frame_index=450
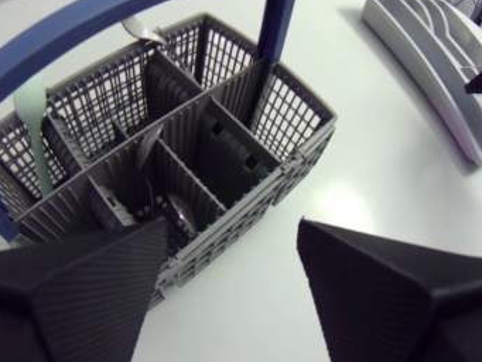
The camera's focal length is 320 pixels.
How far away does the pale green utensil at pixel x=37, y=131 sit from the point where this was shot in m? 0.194 meters
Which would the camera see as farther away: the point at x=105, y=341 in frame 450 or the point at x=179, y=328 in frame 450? the point at x=179, y=328 in frame 450
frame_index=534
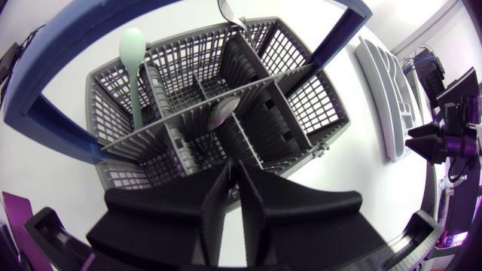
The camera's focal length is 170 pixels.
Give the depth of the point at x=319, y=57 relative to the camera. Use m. 0.148 meters
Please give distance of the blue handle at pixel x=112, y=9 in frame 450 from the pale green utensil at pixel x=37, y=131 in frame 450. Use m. 0.140 meters
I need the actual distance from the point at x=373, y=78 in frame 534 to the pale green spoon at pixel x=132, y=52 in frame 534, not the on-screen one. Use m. 0.510 meters
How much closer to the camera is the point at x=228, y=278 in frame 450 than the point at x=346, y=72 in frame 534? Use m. 0.069 meters
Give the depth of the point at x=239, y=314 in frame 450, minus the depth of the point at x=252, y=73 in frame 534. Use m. 0.097 meters
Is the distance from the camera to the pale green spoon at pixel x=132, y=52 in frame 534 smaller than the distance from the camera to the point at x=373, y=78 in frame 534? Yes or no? yes
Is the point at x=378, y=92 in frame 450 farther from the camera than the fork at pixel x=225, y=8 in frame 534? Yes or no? yes
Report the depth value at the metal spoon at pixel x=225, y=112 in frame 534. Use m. 0.130 meters
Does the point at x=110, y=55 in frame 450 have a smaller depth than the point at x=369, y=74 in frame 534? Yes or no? yes
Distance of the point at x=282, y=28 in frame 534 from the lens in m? 0.174 meters
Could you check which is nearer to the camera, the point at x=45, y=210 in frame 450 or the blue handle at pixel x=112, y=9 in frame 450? the blue handle at pixel x=112, y=9 in frame 450
